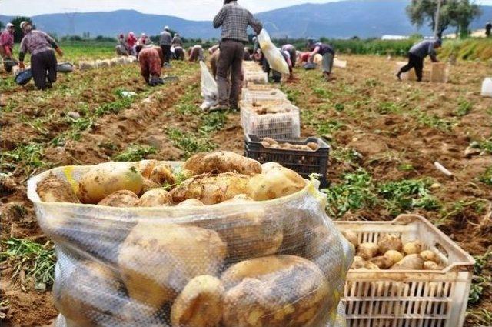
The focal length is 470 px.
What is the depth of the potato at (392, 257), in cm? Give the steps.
Opposite edges: (385, 263), (401, 253)
Actual size ≈ 12.6 cm
Apparent size = sqrt((401 - 385)^2 + (263 - 253)^2) = 19 px
Depth = focal length * actual size / apparent size = 470 * 12.6 / 19 = 311.7 cm
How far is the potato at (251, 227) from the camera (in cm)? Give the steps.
Opposite edges: (209, 227), (282, 227)
Actual size ≈ 27.2 cm
Apparent size = 282 - 209 = 73 px
Depth = focal length * actual size / apparent size = 470 * 27.2 / 73 = 175.1 cm
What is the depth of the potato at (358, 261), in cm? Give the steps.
Opposite edges: (351, 265), (365, 264)
Actual size ≈ 8.8 cm
Apparent size = sqrt((365 - 351)^2 + (265 - 264)^2) = 14 px
Depth = focal length * actual size / apparent size = 470 * 8.8 / 14 = 295.4 cm
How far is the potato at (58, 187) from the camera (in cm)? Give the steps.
Opposite edges: (36, 191), (75, 192)
Actual size ≈ 17.3 cm
Apparent size = sqrt((75 - 36)^2 + (192 - 191)^2) = 39 px
Depth = focal length * actual size / apparent size = 470 * 17.3 / 39 = 208.5 cm
